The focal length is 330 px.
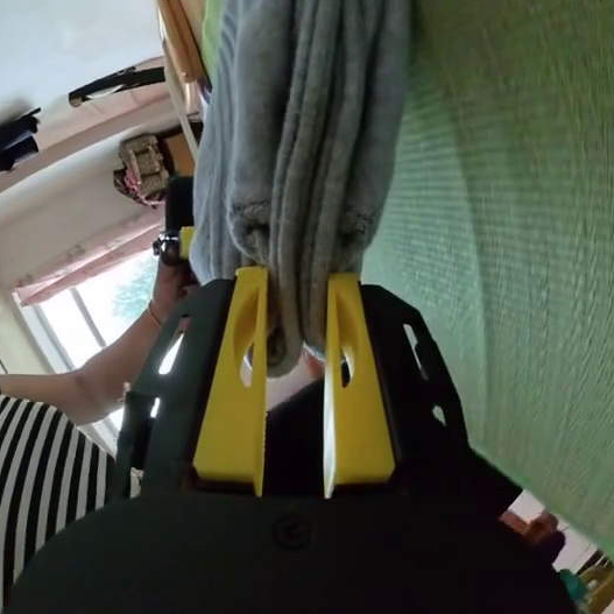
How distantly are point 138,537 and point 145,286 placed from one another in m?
3.501

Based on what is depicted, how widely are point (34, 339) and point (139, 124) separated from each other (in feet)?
8.443

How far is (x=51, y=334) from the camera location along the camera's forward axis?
2.853 metres

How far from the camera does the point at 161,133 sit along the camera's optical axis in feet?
6.705

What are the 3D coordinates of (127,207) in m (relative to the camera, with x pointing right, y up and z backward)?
(-1.630, 0.881, -2.607)

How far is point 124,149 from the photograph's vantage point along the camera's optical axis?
1907 millimetres

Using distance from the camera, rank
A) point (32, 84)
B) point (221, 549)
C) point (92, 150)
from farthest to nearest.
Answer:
point (92, 150), point (32, 84), point (221, 549)

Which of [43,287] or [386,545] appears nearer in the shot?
[386,545]

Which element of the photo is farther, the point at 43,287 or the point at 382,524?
the point at 43,287

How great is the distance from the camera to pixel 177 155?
82.60 inches

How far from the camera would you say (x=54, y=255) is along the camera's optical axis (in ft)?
8.182

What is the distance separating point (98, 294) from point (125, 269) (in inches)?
15.88

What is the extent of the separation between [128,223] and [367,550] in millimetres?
3163

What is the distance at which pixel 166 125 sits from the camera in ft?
6.485

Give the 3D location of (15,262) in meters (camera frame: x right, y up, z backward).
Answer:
(-2.784, 0.372, -2.353)

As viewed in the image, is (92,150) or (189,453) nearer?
(189,453)

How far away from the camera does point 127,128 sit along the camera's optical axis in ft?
5.447

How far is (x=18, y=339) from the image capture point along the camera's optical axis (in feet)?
8.466

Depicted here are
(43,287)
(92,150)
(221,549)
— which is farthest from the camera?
(43,287)

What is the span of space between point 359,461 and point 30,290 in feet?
11.974

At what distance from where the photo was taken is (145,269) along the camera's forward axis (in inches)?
121.26

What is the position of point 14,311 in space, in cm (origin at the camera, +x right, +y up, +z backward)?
(-294.5, -10.5, -250.4)

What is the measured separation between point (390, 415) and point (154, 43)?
50.48 inches
